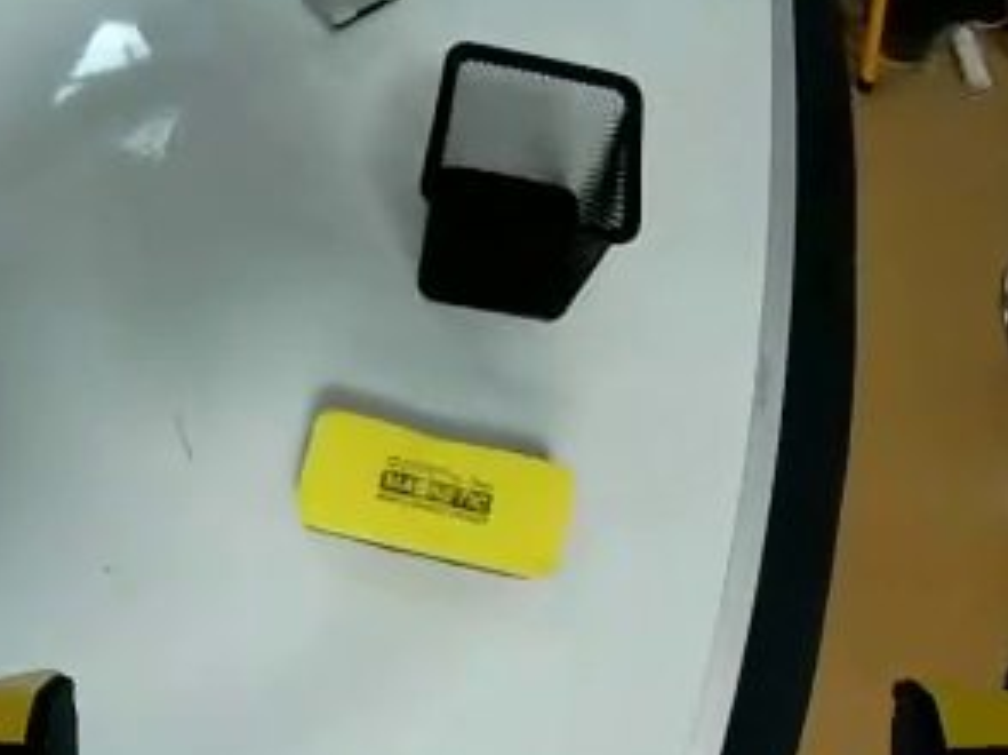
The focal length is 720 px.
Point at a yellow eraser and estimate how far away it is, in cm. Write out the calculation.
Location: (378, 482)
Edges: (303, 464), (567, 527)
Size in the image = √((567 − 303)² + (527 − 464)²) = 271 px
Actual size ≈ 11.0 cm
Depth = focal length × actual size ÷ size in the image = 720 × 11.0 ÷ 271 = 29.2 cm
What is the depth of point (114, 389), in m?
0.304
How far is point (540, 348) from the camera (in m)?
0.339
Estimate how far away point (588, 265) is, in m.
0.283
